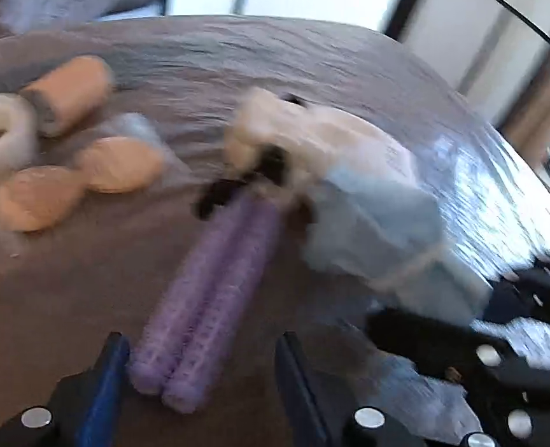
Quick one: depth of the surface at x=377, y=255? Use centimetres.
13.5 cm
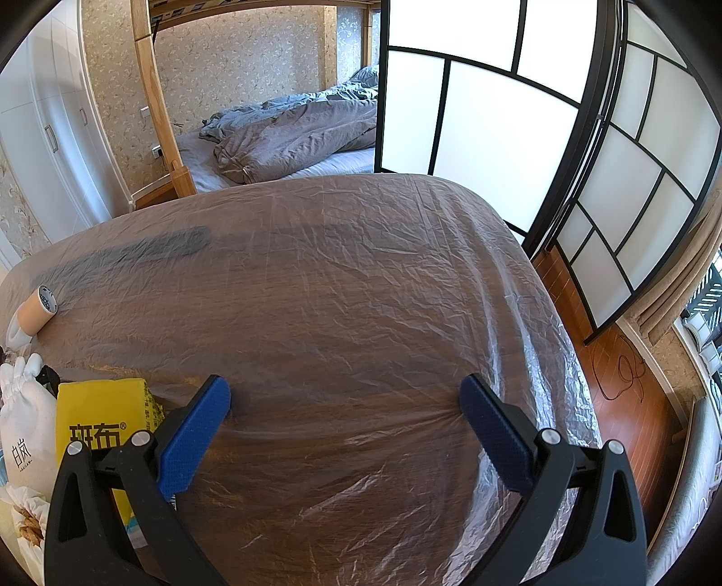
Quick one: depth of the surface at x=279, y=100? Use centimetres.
171.9 cm
